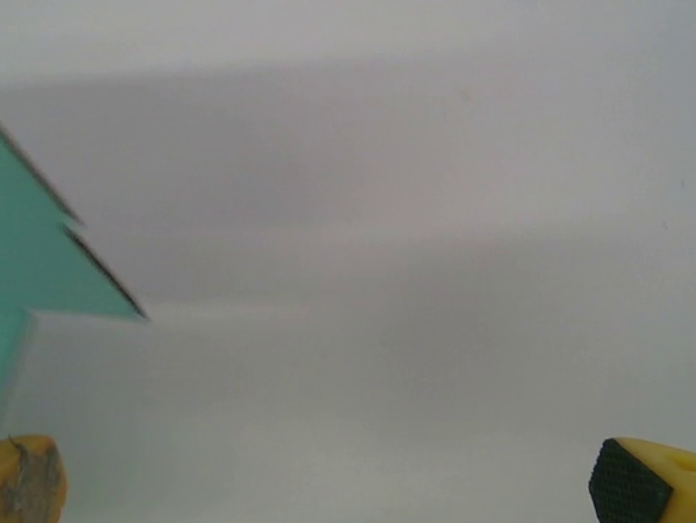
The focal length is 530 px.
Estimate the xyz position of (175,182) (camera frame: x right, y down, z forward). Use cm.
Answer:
(-10.1, -4.6, 30.4)

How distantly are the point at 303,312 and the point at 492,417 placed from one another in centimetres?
10.0

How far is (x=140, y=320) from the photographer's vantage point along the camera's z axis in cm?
26.4

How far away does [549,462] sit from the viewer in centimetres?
22.3

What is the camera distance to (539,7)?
352mm

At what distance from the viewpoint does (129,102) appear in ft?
1.107

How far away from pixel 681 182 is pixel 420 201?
0.446 feet

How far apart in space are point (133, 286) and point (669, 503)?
25.5 centimetres

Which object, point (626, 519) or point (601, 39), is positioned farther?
point (601, 39)

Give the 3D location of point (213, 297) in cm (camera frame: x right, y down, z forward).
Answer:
(-6.9, 1.8, 26.8)

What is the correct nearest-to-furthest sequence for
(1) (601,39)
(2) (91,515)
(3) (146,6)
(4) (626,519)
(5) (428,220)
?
(4) (626,519) < (2) (91,515) < (5) (428,220) < (1) (601,39) < (3) (146,6)

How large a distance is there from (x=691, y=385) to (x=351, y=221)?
0.568 ft

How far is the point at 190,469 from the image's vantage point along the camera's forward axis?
0.753ft

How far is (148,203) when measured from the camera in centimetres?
29.9

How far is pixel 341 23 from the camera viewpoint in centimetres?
35.8

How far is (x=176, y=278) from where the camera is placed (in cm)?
27.5

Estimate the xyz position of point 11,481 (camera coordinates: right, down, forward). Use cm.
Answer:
(-5.3, 3.4, 7.9)

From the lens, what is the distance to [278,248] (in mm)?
279

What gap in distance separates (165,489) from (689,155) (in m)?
0.313

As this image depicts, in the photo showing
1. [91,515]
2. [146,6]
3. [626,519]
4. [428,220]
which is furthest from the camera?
[146,6]

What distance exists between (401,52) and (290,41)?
0.245 ft

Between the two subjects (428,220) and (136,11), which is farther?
(136,11)

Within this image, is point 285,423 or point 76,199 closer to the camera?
point 285,423
